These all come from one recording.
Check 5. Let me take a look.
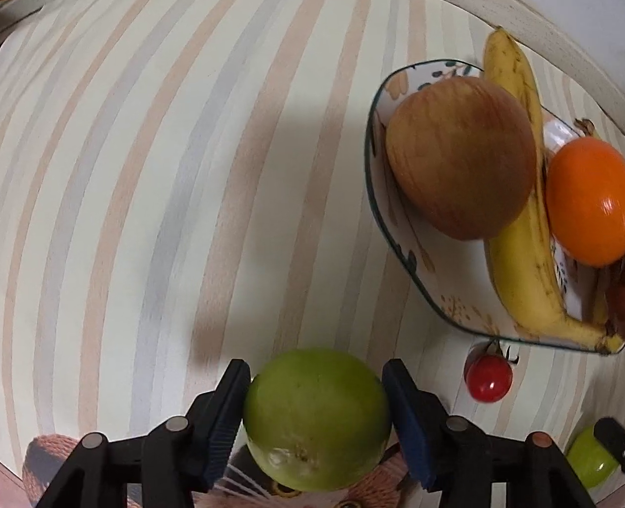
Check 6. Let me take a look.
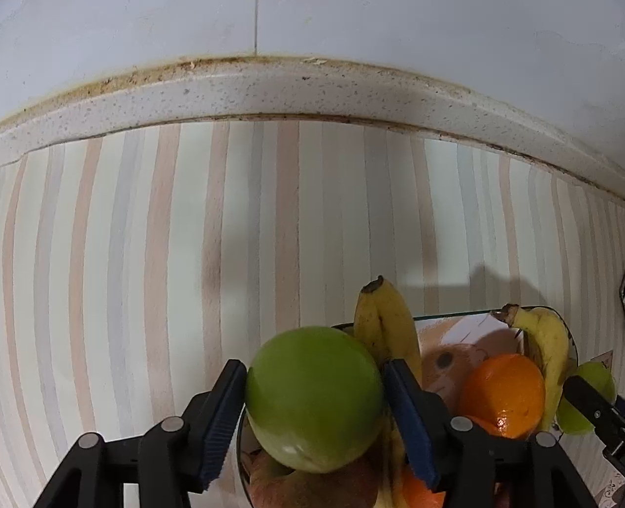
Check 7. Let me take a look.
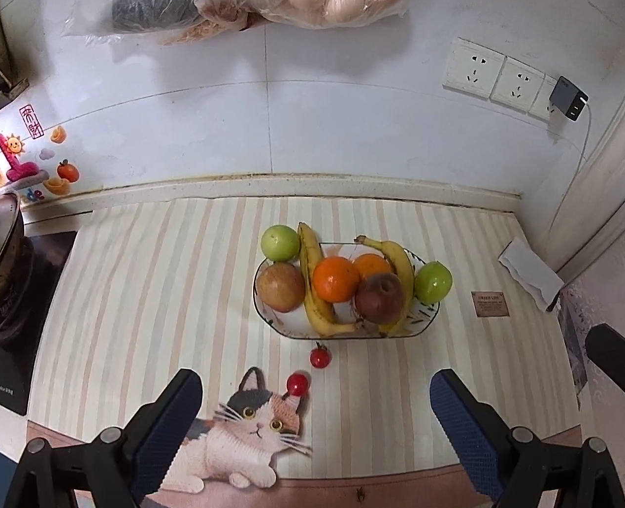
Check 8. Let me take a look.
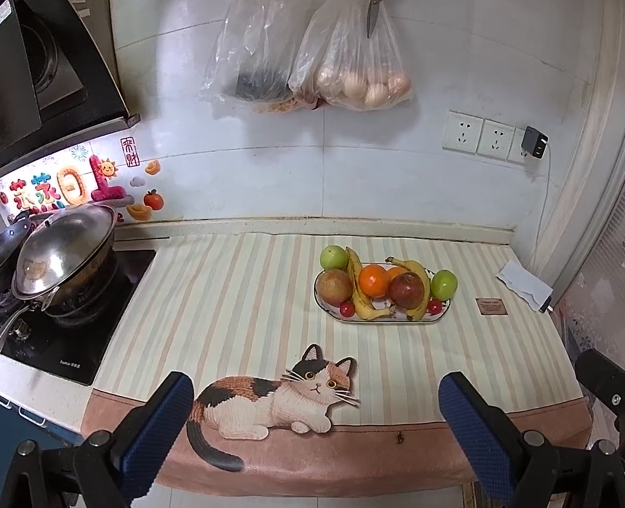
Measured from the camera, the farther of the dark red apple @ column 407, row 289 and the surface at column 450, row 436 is the dark red apple @ column 407, row 289.
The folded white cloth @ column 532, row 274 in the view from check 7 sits 47.9 cm from the camera.
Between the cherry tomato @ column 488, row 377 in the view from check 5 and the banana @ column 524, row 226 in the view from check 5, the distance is 7.5 cm.
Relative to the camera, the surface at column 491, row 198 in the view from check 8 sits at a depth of 68.9 cm.
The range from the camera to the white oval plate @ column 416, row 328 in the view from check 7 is 40.6 cm.
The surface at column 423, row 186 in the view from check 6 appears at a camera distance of 20.3 cm.
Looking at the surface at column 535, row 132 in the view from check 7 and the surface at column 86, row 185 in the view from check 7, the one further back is the surface at column 86, row 185 in the view from check 7.
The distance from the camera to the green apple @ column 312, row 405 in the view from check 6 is 8.0 cm.
